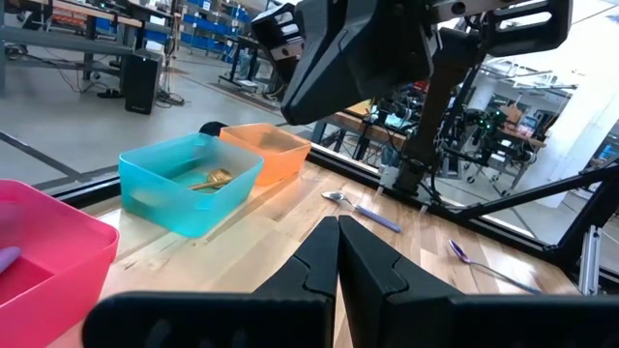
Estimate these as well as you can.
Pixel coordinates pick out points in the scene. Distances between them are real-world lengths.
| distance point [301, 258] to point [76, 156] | 104 inches |
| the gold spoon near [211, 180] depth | 20 inches |
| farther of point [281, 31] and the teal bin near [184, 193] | the teal bin near [184, 193] |
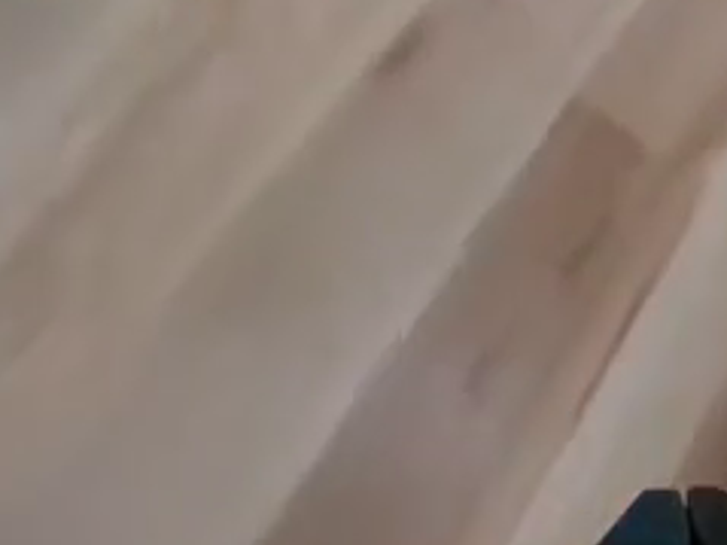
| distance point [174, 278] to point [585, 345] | 4 inches |
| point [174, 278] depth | 9 inches |
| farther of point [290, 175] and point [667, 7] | point [667, 7] |
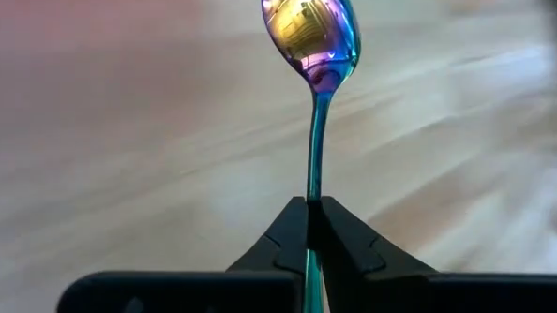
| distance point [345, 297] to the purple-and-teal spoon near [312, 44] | 3 inches |
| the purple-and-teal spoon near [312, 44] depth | 4 inches |
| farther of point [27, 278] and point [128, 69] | point [128, 69] |
